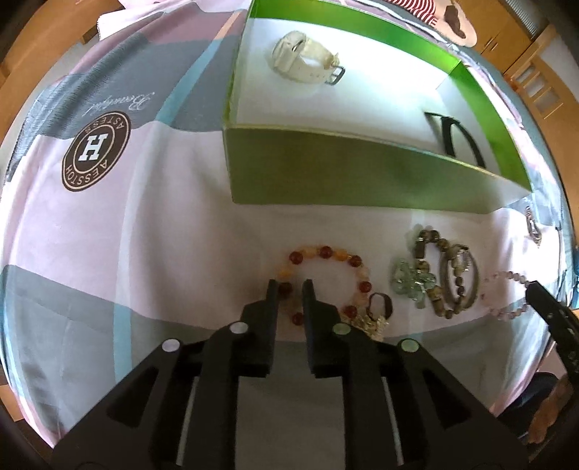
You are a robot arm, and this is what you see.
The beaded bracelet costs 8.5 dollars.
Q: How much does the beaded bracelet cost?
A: 8.5 dollars
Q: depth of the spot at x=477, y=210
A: 0.169 m
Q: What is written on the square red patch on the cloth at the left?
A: The patch is round and black, with an H.
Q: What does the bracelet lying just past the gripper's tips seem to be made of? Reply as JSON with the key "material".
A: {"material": "small round beads"}
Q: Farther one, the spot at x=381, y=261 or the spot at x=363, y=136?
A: the spot at x=381, y=261
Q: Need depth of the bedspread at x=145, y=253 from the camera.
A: 0.116 m
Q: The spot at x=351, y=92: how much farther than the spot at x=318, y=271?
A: 0.050 m
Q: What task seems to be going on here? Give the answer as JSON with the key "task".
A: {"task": "picking up bracelets and similar small items, perhaps to put them in the box"}
